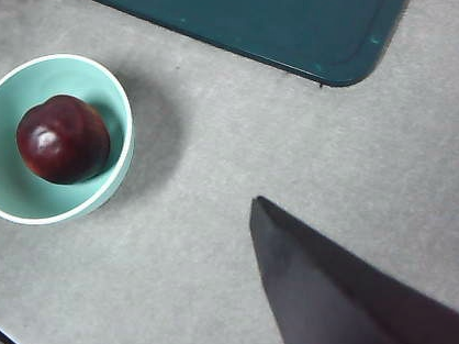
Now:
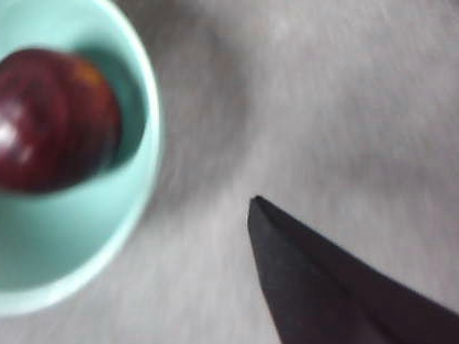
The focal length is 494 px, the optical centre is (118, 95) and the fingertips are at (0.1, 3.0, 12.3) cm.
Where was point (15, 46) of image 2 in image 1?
[52, 95]
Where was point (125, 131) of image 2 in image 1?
[111, 148]
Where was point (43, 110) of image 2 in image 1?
[70, 122]
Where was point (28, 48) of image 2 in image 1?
[60, 95]
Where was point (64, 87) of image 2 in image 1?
[81, 112]
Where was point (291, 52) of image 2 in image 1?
[203, 102]
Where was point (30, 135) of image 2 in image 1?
[61, 136]
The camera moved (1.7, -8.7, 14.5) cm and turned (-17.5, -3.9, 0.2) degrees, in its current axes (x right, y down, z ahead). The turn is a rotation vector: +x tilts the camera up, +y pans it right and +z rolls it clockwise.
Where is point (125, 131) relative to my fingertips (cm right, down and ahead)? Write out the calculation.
In image 1: (111, 148)
Lens distortion: small
Corrected for the turn = (111, 148) rotated by (17.5, 3.9, -0.2) degrees = (145, -5)
Parallax in y = -5 - 131 = -136 px
Pixels from centre = -5 - 95 = -100 px
Depth = (focal length * move down - pixels from centre * move ahead) / parallax = (494 * (-8.7) - (-100) * 14.5) / (-136) = (-4297.8 - (-1450)) / (-136) = -2847.8 / (-136) = 20.9 cm
Right of the camera = (x - centre x) * depth / focal length = (125 - 118) * 20.9 / 494 = 0.3 cm
Down from the camera = (y - centre y) * depth / focal length = (131 - 95) * 20.9 / 494 = 1.5 cm
Offset = (right, down, depth) - fingertips = (0.3, 1.5, 20.9) - (0.1, 3.0, 12.3) = (0.2, -1.5, 8.6) cm
Is that point where the fingertips would close? no
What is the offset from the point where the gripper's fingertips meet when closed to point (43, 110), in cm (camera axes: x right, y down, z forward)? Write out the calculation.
In image 1: (70, 122)
Lens distortion: small
Corrected for the turn = (70, 122) rotated by (17.5, 3.9, -0.2) degrees = (103, -31)
Parallax in y = -31 - 110 = -141 px
Pixels from centre = -31 - 95 = -126 px
Depth = (focal length * move down - pixels from centre * move ahead) / parallax = (494 * (-8.7) - (-126) * 14.5) / (-141) = (-4297.8 - (-1827)) / (-141) = -2470.8 / (-141) = 17.5 cm
Right of the camera = (x - centre x) * depth / focal length = (43 - 118) * 17.5 / 494 = -2.7 cm
Down from the camera = (y - centre y) * depth / focal length = (110 - 95) * 17.5 / 494 = 0.5 cm
Offset = (right, down, depth) - fingertips = (-2.7, 0.5, 17.5) - (0.1, 3.0, 12.3) = (-2.8, -2.5, 5.2) cm
Is that point where the fingertips would close? no
